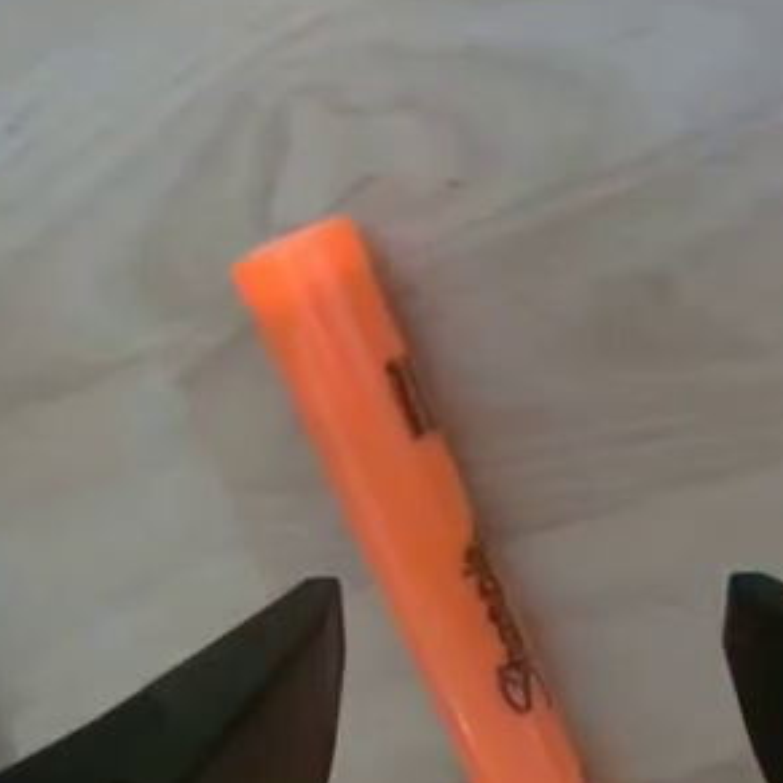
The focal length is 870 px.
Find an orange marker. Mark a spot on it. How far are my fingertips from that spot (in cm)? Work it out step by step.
Where the fingertips would meet: at (525, 605), depth ≈ 11.0 cm
Orange marker: at (309, 282), depth ≈ 11.4 cm
Forward = object depth - fingertip depth = 11.4 - 11.0 = 0.4 cm
Right of the fingertips ≈ -2.8 cm
Down from the fingertips ≈ -4.1 cm
Distance = sqrt(forward^2 + right^2 + down^2) = sqrt(0.4^2 + (-2.8)^2 + (-4.1)^2) = 5.0 cm
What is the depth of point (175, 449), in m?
0.135
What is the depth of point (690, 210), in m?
0.116
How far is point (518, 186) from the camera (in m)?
0.118
